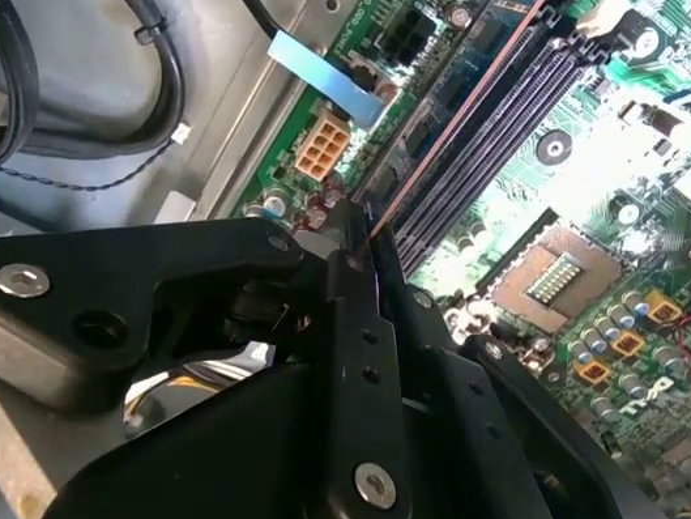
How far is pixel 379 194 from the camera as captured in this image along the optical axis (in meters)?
0.161

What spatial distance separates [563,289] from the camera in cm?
20.1

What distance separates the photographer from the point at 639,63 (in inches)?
6.24

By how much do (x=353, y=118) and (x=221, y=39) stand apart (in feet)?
0.170

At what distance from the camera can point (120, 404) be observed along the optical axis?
0.071 meters

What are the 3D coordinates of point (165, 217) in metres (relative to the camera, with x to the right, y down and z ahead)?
(-0.065, -0.015, 0.185)

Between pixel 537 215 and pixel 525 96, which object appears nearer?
pixel 525 96

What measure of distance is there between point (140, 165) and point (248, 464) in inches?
5.76

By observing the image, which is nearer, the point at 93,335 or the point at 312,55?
the point at 93,335

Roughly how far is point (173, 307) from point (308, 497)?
0.138 ft

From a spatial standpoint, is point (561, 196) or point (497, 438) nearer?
point (497, 438)

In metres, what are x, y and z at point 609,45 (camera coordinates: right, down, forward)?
(0.073, -0.059, 0.141)

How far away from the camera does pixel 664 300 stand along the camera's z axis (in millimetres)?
197

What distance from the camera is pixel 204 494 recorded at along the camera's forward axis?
6.0 cm

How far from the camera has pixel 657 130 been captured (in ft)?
0.549

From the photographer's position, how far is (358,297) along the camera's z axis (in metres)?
0.107

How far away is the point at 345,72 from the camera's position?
0.506 ft

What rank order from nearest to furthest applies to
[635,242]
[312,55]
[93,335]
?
[93,335], [312,55], [635,242]

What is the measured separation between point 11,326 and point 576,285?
7.44 inches

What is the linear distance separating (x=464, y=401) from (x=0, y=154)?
15.2 centimetres

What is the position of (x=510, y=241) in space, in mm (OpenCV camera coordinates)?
(60, -7, 190)

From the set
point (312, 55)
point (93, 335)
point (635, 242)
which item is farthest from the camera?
point (635, 242)

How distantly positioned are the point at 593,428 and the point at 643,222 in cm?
10.9
